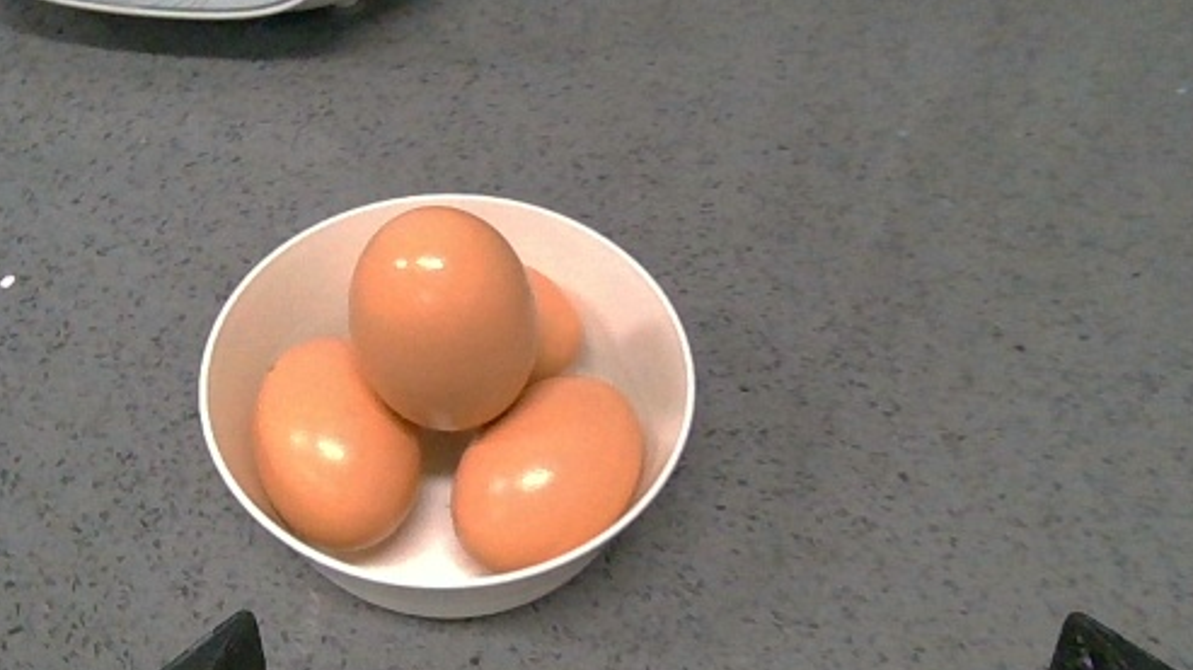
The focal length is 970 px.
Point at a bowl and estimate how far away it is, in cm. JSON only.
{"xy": [274, 296], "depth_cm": 24.9}
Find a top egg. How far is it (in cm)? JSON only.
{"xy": [441, 301], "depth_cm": 20.4}
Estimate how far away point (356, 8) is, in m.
0.392
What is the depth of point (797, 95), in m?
0.381
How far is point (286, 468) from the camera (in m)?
0.224
